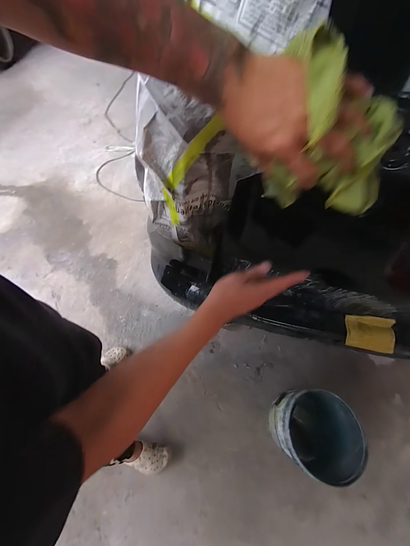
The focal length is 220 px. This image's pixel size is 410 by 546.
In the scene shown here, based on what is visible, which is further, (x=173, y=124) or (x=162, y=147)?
(x=162, y=147)

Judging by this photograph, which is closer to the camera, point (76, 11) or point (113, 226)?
point (76, 11)

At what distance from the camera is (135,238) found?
5.073 ft

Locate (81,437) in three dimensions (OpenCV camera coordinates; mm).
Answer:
(-140, 186, 250)

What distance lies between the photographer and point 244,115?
21.5 cm

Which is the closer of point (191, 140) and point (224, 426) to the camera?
point (191, 140)

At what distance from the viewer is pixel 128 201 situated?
1700 mm

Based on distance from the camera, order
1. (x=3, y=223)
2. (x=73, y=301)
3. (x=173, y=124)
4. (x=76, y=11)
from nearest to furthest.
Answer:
(x=76, y=11), (x=173, y=124), (x=73, y=301), (x=3, y=223)

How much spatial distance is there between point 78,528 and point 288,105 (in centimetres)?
145.3

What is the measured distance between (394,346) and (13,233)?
6.634 ft

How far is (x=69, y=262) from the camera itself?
140.2cm

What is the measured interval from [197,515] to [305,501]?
1.604ft

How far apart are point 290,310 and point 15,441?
0.668 m

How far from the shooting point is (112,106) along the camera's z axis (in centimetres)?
213.3

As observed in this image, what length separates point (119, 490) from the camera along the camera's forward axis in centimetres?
95.7

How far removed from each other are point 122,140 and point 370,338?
231.5cm

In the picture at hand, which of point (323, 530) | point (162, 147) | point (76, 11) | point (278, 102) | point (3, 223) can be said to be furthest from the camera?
point (3, 223)

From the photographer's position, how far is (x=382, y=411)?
1.084 metres

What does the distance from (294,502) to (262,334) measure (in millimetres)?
728

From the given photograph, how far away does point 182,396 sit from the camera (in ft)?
3.785

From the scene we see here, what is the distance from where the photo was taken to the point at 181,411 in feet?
3.740

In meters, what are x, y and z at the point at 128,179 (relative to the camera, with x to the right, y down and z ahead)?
(-0.614, -0.756, 1.778)

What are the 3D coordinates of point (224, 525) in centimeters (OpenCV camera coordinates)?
(8.0, 104.1, 90.9)
